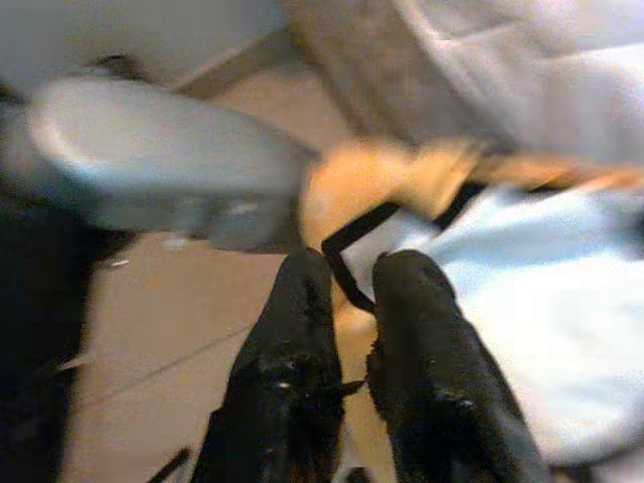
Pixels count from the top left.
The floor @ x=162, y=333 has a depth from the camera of 870 millimetres.
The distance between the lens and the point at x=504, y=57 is 268 millimetres.
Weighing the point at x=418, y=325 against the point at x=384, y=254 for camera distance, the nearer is the point at x=418, y=325.
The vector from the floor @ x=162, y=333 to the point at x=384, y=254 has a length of 853 millimetres.
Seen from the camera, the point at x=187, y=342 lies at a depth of 853 millimetres.
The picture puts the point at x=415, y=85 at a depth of 429 millimetres.
